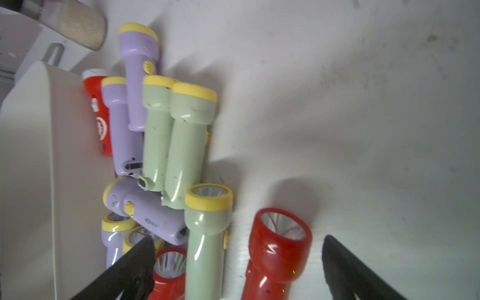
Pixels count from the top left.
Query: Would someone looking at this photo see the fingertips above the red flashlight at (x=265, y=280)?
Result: Yes.
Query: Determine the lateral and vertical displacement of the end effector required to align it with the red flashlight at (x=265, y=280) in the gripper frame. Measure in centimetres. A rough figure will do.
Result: 2 centimeters to the right, 5 centimeters down.
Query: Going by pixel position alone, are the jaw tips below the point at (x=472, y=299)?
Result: No.
